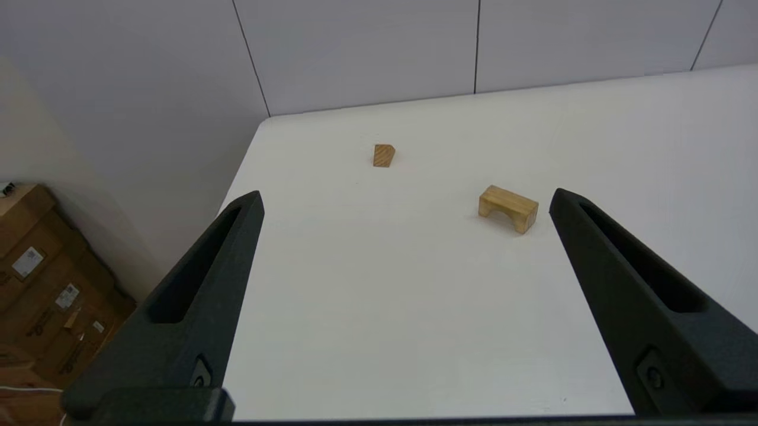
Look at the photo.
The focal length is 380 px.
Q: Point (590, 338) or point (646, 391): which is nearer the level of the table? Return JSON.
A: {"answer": "point (590, 338)"}
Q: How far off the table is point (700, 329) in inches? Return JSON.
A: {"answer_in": 9.9}
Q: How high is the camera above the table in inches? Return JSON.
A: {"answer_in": 12.6}
